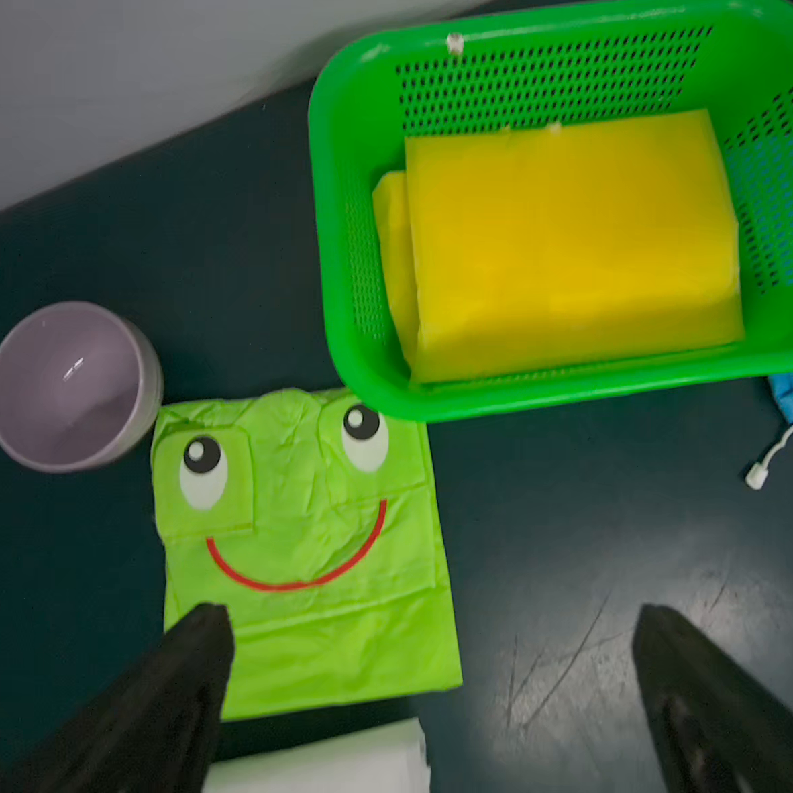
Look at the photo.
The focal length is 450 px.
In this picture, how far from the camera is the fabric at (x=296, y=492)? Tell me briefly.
357 mm from the camera.

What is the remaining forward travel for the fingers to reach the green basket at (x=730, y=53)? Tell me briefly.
Close to 334 mm.

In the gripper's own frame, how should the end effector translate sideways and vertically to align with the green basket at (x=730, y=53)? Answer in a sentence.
The gripper should go 216 mm right and 140 mm up.

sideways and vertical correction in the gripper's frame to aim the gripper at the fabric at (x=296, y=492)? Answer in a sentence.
To line the gripper up with the fabric at (x=296, y=492) in its own frame, it should move 111 mm left and 147 mm down.

